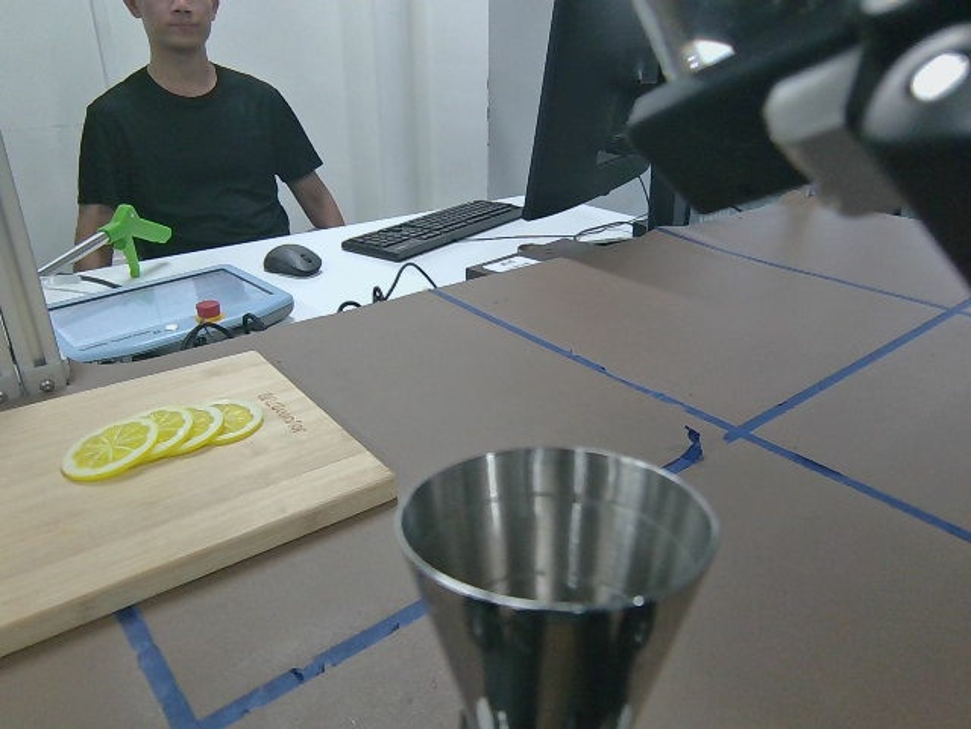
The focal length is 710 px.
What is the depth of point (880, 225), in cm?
108.6
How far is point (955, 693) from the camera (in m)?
0.311
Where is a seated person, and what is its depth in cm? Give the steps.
Pixel: (190, 137)
Edge pixels: (82, 129), (304, 129)
Apparent size = 304 - 82 = 222 px
True size ≈ 49.4 cm
Depth = focal length × true size / apparent size = 710 × 49.4 / 222 = 158.0 cm
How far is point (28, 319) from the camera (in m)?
0.530
